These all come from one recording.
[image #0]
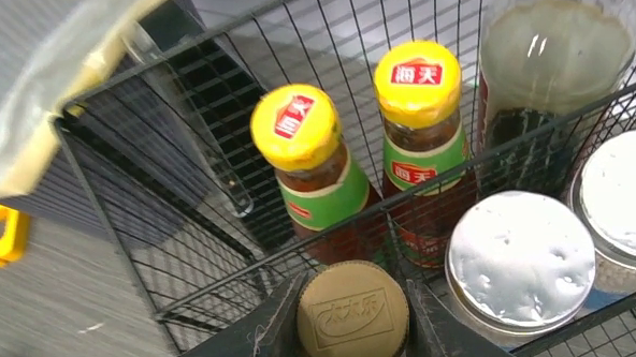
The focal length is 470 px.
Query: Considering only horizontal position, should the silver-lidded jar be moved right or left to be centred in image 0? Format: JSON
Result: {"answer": "left"}
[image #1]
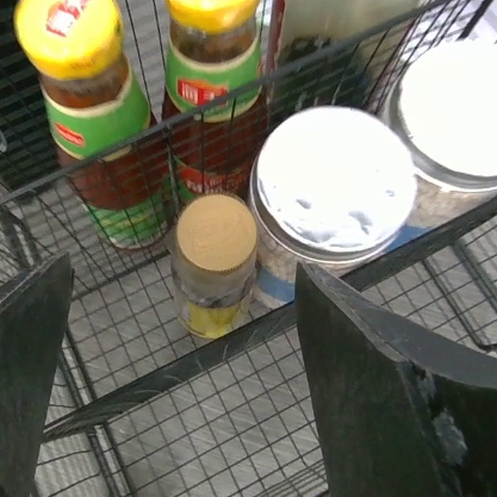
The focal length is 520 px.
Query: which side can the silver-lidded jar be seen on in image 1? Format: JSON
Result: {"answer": "right"}
